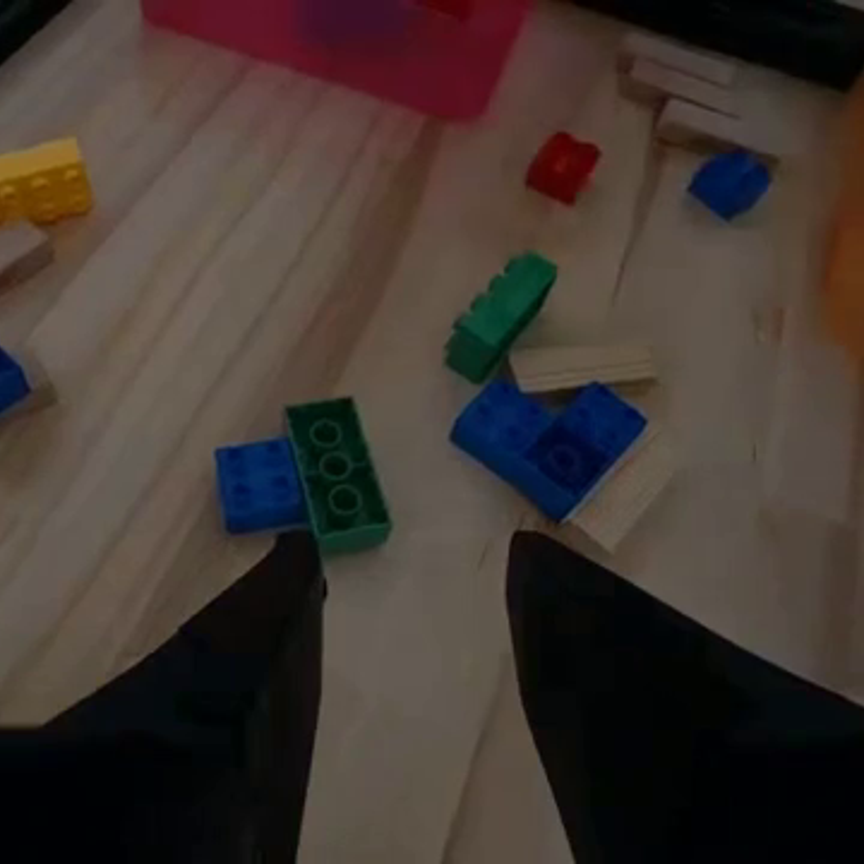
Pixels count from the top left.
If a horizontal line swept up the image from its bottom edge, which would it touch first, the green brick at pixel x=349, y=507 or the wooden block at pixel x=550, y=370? the green brick
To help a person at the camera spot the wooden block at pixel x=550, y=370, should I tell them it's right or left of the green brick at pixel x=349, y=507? right
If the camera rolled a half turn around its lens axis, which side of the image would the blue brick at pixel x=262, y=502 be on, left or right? right
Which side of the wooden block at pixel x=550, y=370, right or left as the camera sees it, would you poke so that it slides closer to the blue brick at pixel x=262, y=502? right
